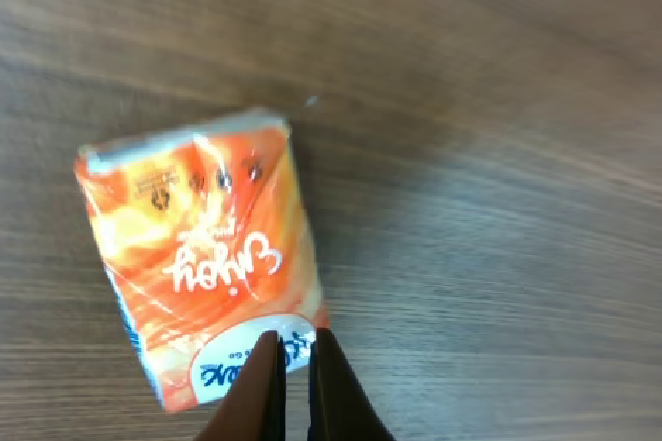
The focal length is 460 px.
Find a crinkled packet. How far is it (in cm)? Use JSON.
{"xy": [196, 212], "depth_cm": 11.4}
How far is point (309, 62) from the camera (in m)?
0.140
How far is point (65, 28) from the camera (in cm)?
11.6
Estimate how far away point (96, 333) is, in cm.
14.0
